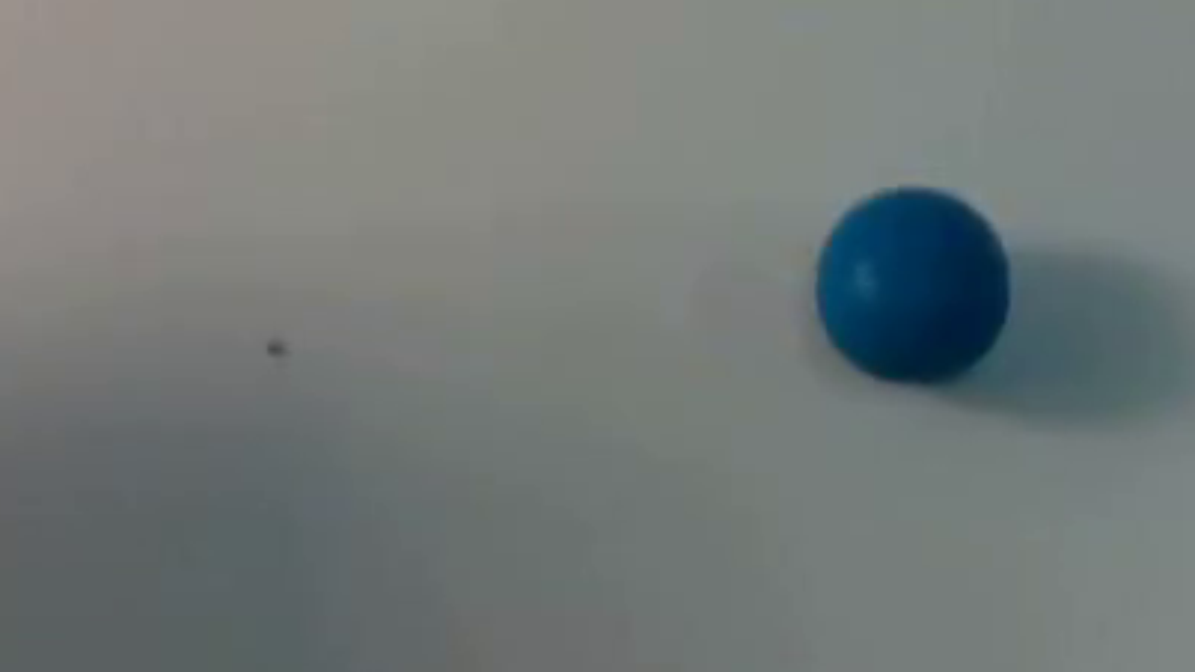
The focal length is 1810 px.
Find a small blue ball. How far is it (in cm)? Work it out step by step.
Location: (917, 272)
Opposite edges: (912, 188), (912, 382)
Span in pixels = 382 - 188 = 194 px
Real span ≈ 4.1 cm
Distance = focal length × real span / span in pixels = 1810 × 4.1 / 194 = 38.3 cm
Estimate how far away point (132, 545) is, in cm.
39.5
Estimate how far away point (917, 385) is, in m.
0.411
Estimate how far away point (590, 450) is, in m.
0.405
